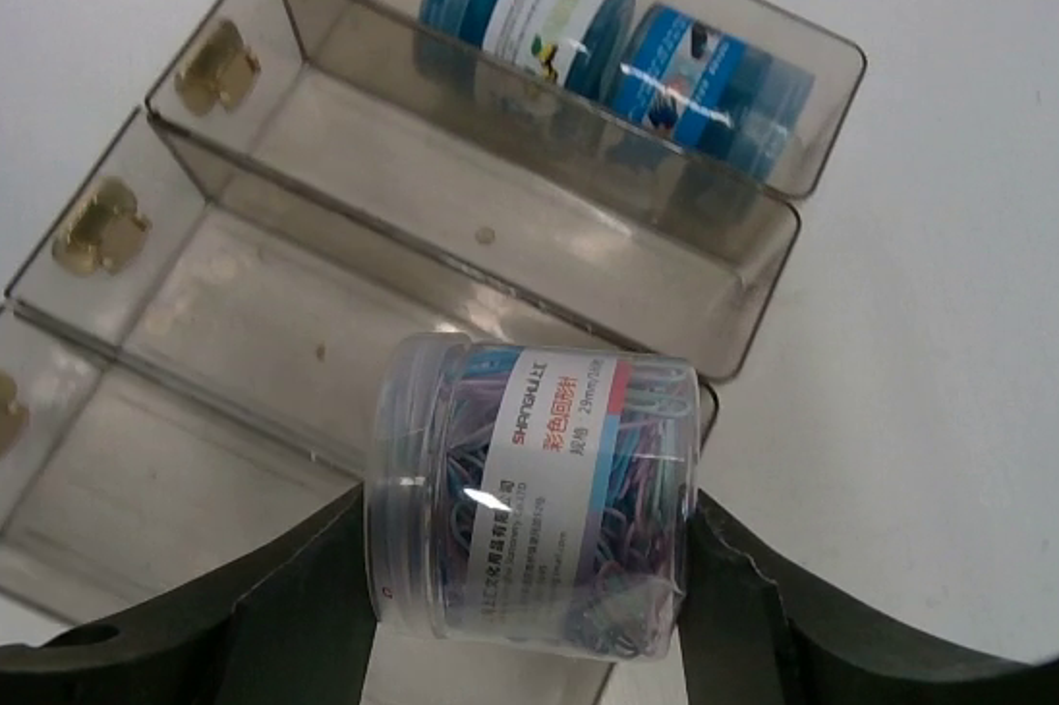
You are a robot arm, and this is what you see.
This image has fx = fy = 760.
Give the true size of the blue jar at (692, 84) along its longest axis. Give it in cm.
Answer: Around 7.0 centimeters.
how wide the blue jar at (692, 84) is? Give it in cm.
Answer: Around 4.6 centimeters.
If I'm looking through this camera, how far away is the blue jar at (692, 84)? Give it in cm.
Answer: Around 28.2 centimeters.
